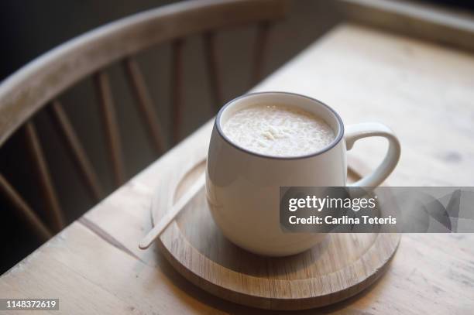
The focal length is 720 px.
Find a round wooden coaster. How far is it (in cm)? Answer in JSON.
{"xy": [256, 271], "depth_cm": 48.7}
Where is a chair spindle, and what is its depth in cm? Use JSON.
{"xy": [110, 125], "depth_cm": 73.7}
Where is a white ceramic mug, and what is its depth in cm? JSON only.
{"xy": [266, 174], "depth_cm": 45.1}
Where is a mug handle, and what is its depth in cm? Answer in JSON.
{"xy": [389, 157], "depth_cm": 49.1}
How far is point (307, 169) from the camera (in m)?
0.451
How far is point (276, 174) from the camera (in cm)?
45.0
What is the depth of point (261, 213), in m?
0.463
